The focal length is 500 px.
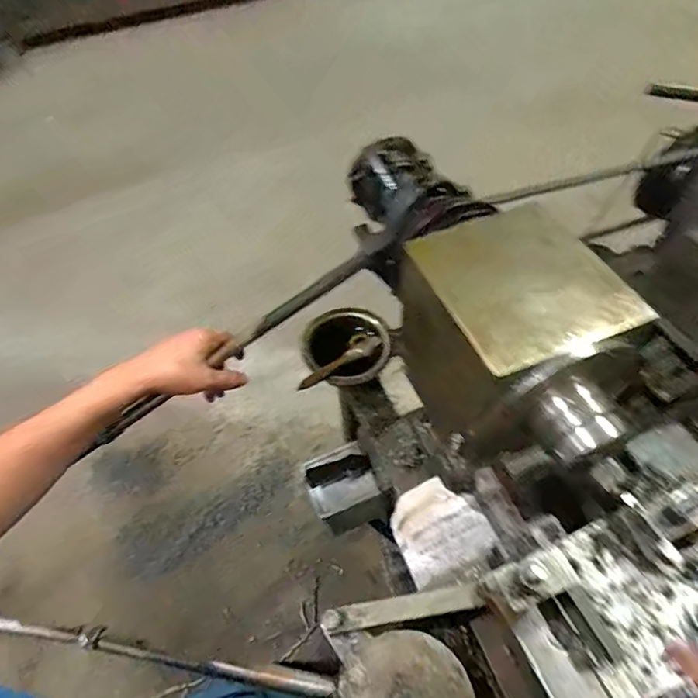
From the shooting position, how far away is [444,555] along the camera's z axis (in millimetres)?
587

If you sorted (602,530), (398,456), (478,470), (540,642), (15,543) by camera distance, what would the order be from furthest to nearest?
(15,543)
(398,456)
(478,470)
(602,530)
(540,642)

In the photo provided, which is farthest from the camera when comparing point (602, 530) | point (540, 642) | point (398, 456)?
point (398, 456)

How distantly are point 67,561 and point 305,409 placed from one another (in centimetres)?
76.0

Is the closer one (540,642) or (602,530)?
(540,642)

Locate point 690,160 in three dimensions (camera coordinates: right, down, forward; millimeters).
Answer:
(444, -246, 648)

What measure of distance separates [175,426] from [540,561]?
1339mm

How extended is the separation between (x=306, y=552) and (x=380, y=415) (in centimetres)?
76.0

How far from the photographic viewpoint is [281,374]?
157.9cm

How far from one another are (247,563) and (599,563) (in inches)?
43.78

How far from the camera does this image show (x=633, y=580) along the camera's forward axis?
0.386 meters

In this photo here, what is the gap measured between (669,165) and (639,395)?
306mm

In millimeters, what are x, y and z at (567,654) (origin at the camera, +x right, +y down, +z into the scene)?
(160, 224, 365)

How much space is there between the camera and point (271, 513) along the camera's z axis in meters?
1.399

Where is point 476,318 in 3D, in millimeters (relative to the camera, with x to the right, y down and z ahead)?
(114, -27, 447)

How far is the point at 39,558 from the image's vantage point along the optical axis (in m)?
1.306

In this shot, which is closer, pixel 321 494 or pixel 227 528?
pixel 321 494

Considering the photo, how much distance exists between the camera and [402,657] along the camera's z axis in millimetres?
391

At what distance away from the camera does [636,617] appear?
374 millimetres

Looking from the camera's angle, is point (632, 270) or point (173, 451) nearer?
point (632, 270)

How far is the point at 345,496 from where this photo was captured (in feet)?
2.319

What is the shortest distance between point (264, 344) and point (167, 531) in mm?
590

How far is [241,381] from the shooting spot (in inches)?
21.50
